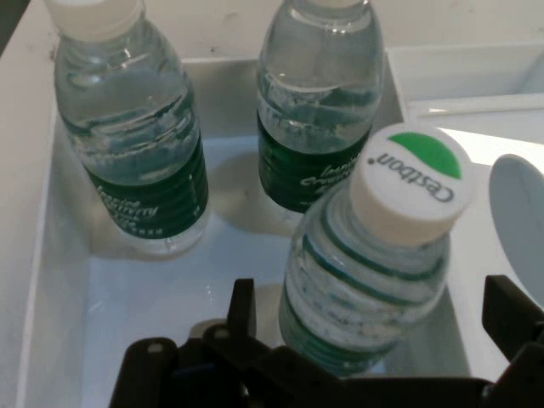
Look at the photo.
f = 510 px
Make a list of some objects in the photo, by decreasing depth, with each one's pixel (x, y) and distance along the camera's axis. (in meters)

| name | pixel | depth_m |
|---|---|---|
| white plastic tray | [93, 296] | 0.312 |
| white plastic tray | [490, 99] | 0.295 |
| clear plastic water bottle | [320, 69] | 0.211 |
| clear plastic water bottle | [125, 97] | 0.201 |
| clear plastic water bottle | [367, 263] | 0.162 |

